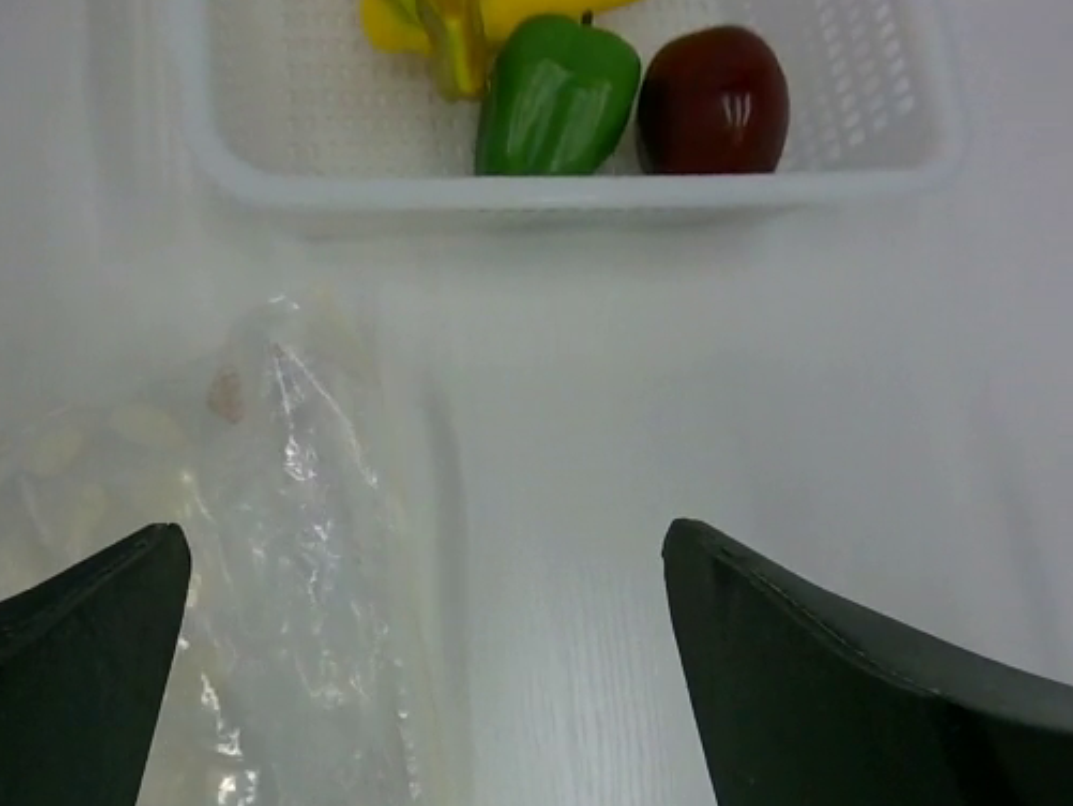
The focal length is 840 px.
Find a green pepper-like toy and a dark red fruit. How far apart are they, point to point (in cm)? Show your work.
Green pepper-like toy: pixel (566, 76), depth ~ 37.7 cm
Dark red fruit: pixel (714, 97), depth ~ 39.3 cm
Gap in the image plane ~ 7.3 cm
Depth gap = 39.3 - 37.7 = 1.6 cm
Straight-line distance = sqrt(gap in the image plane**2 + depth gap**2) = sqrt(7.3**2 + 1.6**2) = 7.5 cm
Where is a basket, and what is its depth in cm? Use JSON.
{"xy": [309, 125], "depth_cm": 43.2}
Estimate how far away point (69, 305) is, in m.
0.394
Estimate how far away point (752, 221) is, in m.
0.460
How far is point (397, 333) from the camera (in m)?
0.415
